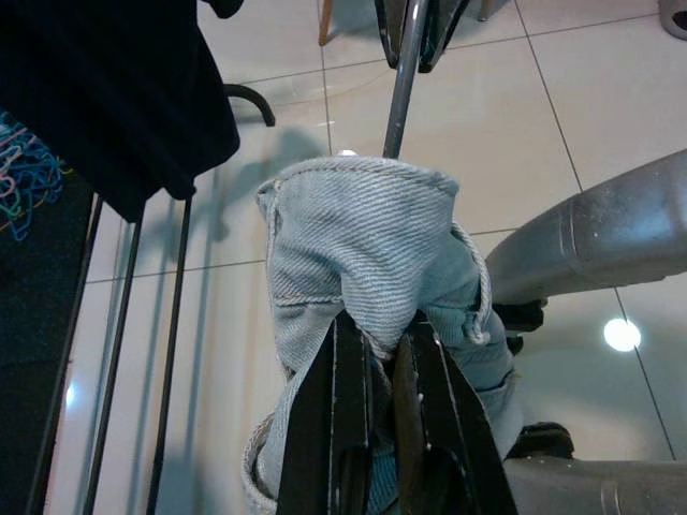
Q: Judge whether pixel (296, 314) lies more than 8 cm away from the camera. Return a boolean.
A: True
Q: Measure pixel (509, 241) to pixel (298, 109), straight line. I need it in centimeters. Leave out the unit.
A: 80.7
Q: Depth check: which is nearer the camera, pixel (194, 372) or pixel (348, 264)?
A: pixel (348, 264)
Q: Is pixel (462, 307) out past 5.4 cm from the camera? Return a boolean.
A: True
Q: Quick one: depth of pixel (298, 109) (centimeters)? Leave out the unit.
A: 114.6
Q: From where the camera sits, does pixel (425, 262) lie nearer than pixel (509, 241)? Return a boolean.
A: True
Q: Report the point-to-point distance between pixel (194, 372) and pixel (425, 262). I need it in centimeters. Leave out the unit.
A: 90.1
